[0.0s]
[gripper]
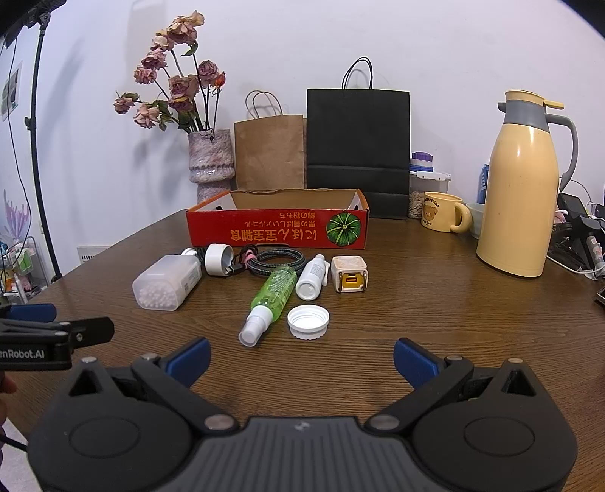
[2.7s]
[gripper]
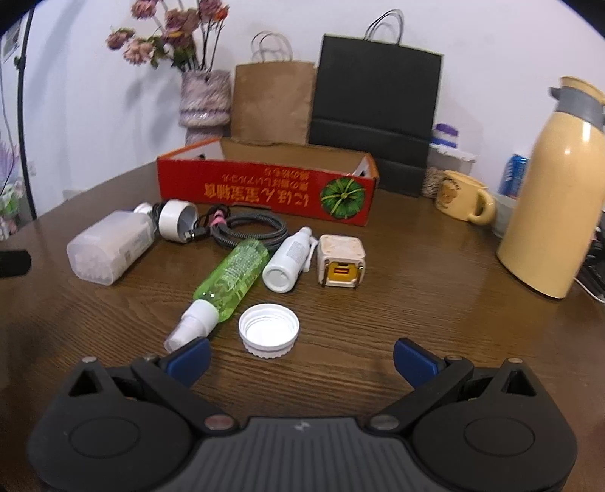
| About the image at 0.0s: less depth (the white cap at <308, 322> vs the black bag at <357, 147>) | The white cap |
